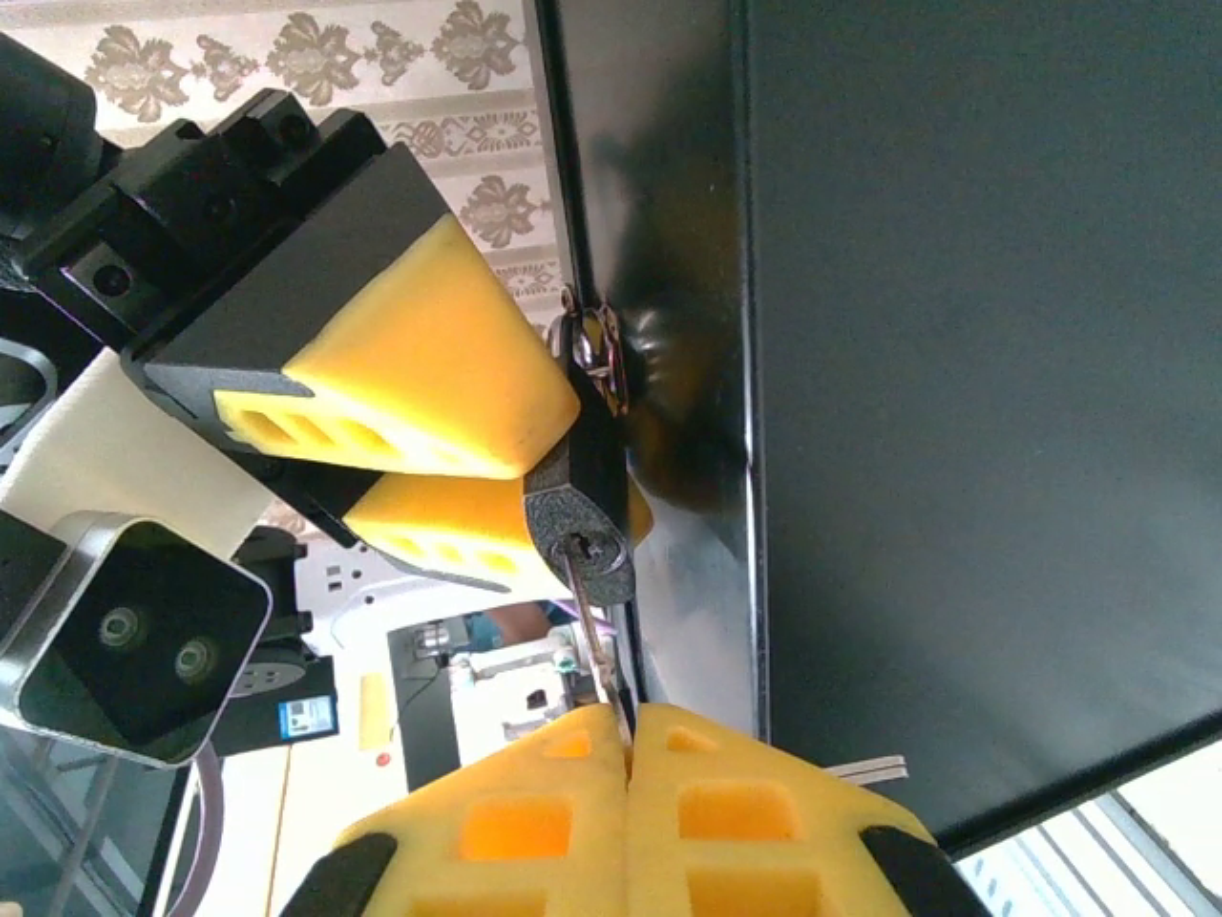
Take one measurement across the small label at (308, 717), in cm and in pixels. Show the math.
Physical span ≈ 6.8 cm
Edge pixels: (279, 722), (333, 713)
Span in pixels = √((333 − 279)² + (722 − 713)²) = 55 px
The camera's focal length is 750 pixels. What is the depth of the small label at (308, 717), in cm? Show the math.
Distance = focal length × physical span ÷ span in pixels = 750 × 6.8 ÷ 55 = 92.7 cm
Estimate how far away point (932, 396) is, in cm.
10.3
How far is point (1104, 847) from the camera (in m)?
0.30
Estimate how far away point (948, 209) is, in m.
0.09
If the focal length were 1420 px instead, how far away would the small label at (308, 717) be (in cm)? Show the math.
Distance = focal length × physical span ÷ span in pixels = 1420 × 6.8 ÷ 55 = 175.6 cm
